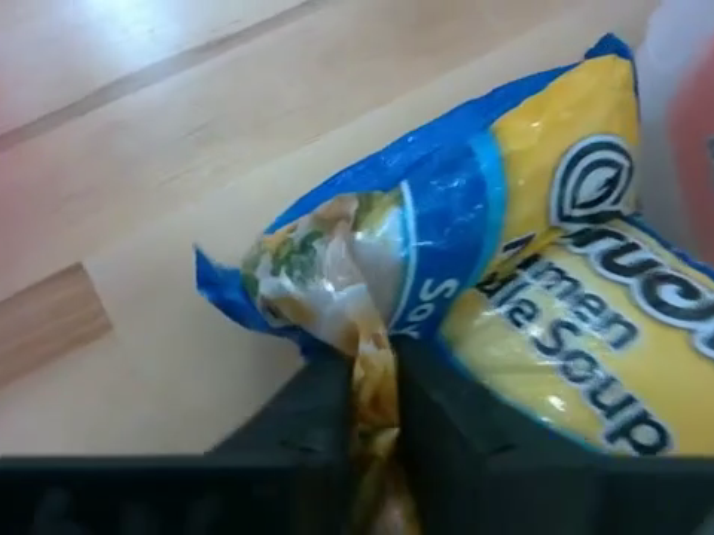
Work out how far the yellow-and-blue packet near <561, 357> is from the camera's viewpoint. 10.0 centimetres
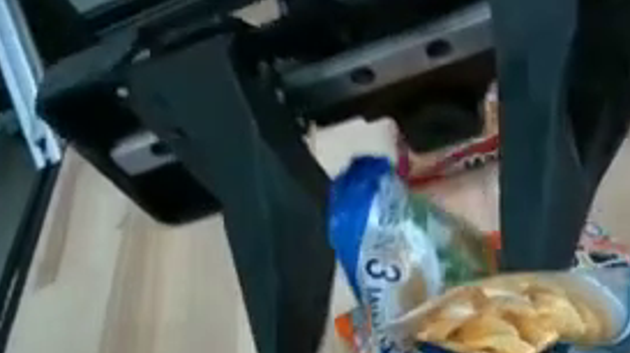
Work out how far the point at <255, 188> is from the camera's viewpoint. 15.8 centimetres
